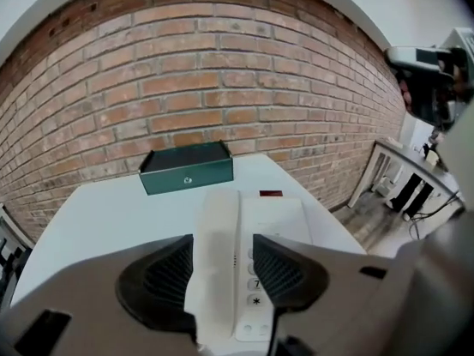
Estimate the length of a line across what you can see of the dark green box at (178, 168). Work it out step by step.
Actual size ≈ 25.1 cm
Endpoints: (139, 175), (233, 159)
Apparent size = √((233 - 139)² + (175 - 159)²) = 95 px
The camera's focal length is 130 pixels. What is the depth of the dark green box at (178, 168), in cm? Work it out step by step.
Depth = focal length × actual size / apparent size = 130 × 25.1 / 95 = 34.3 cm
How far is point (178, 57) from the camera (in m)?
0.292
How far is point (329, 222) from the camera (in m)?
0.221
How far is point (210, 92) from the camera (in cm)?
36.6
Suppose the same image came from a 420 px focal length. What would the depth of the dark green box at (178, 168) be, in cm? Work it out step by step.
Depth = focal length × actual size / apparent size = 420 × 25.1 / 95 = 111.0 cm
